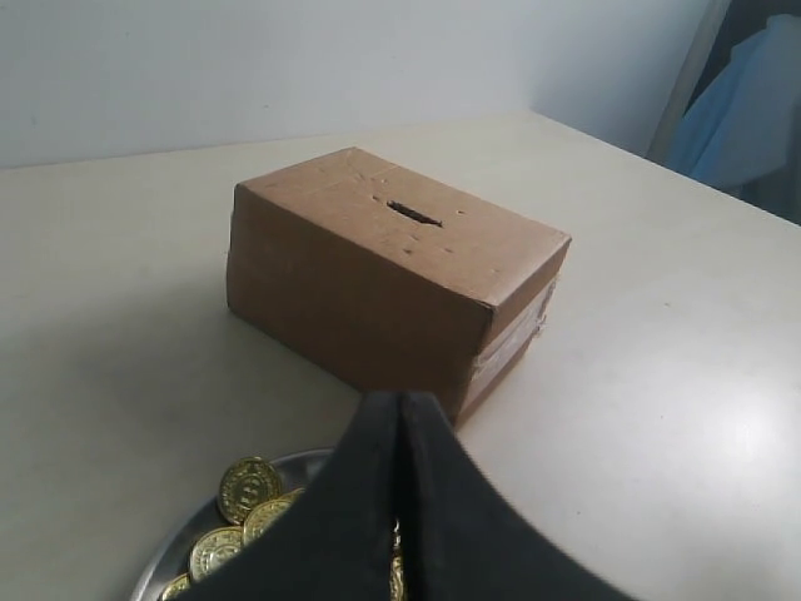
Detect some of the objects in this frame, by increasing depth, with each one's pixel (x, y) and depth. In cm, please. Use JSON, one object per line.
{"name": "gold coin", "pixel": [218, 546], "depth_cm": 29.0}
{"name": "gold coin", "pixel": [249, 482], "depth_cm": 31.6}
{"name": "round metal plate", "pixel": [298, 470], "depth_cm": 33.5}
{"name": "brown cardboard box", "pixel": [382, 274], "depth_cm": 36.3}

